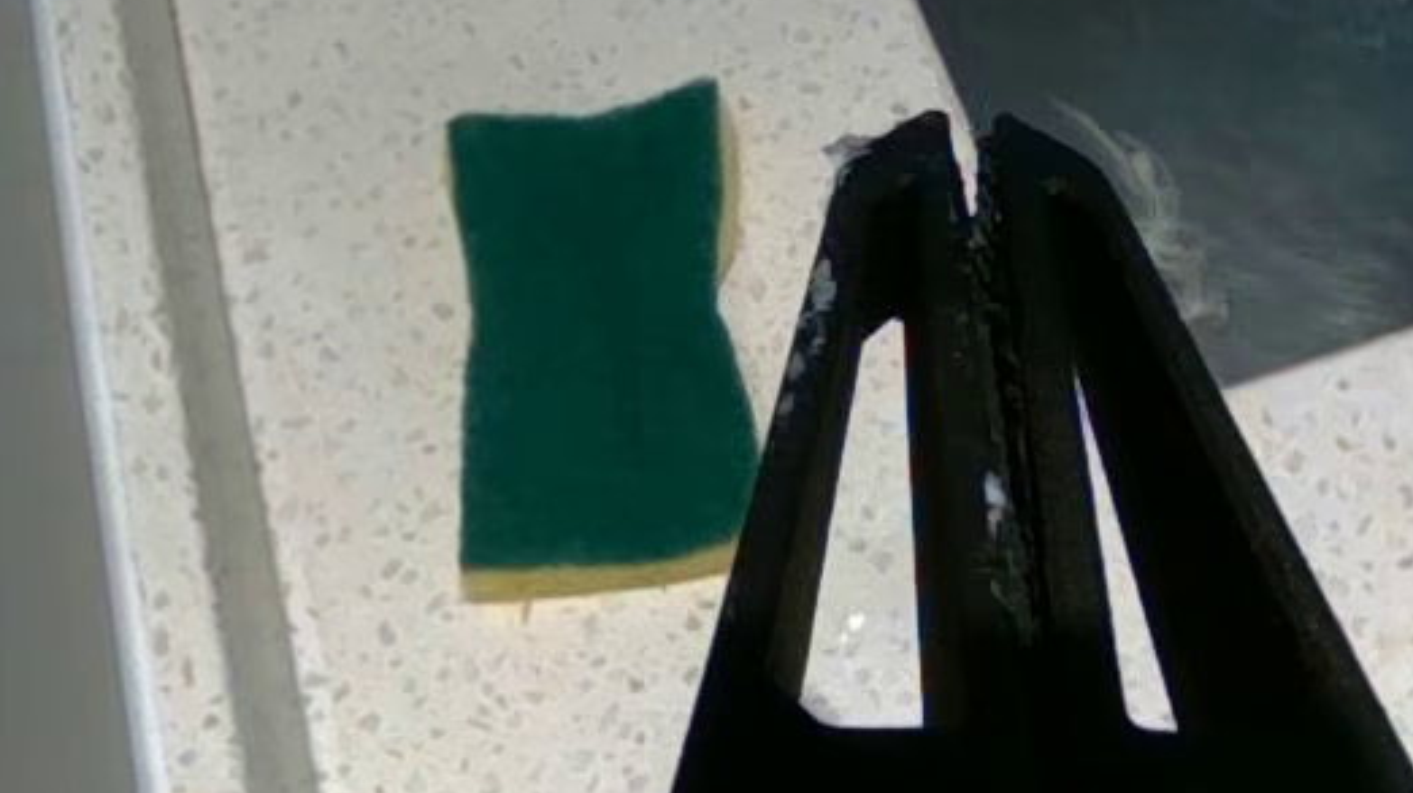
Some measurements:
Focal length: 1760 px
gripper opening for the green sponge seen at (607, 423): 50 millimeters
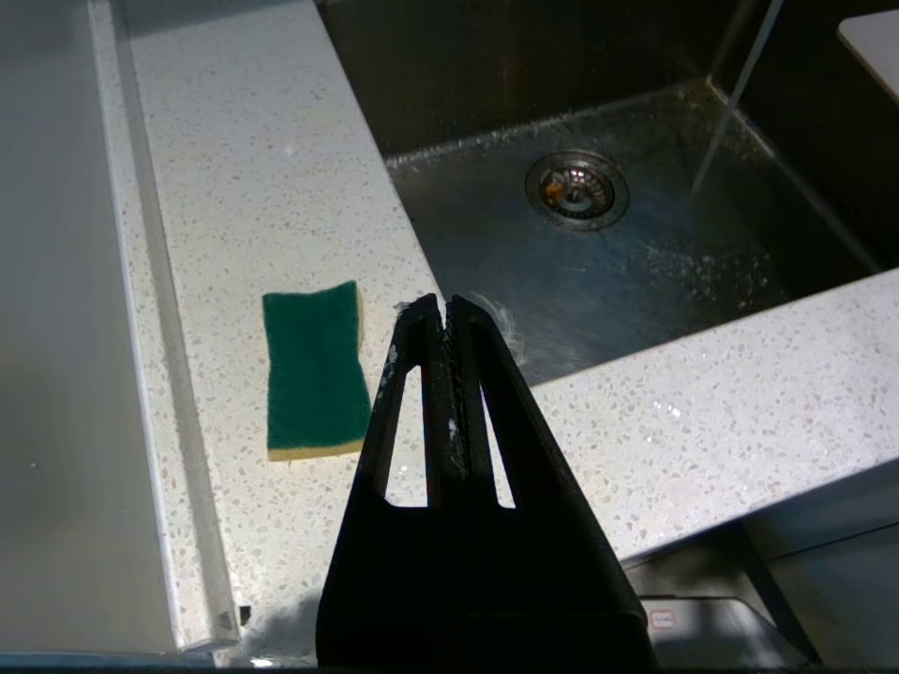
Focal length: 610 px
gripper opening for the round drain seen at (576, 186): 119 millimeters
